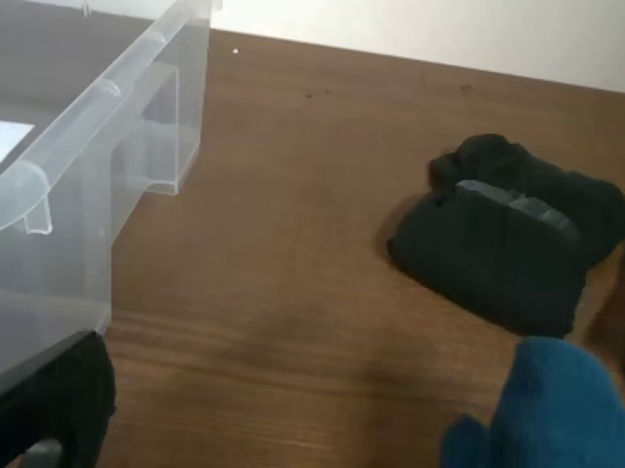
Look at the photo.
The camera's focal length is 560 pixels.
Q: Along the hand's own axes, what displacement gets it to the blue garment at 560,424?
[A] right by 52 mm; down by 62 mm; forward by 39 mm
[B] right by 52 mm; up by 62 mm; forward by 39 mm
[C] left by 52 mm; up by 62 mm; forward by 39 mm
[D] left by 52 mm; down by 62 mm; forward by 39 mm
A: [A] right by 52 mm; down by 62 mm; forward by 39 mm
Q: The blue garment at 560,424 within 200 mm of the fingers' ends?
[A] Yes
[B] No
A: [A] Yes
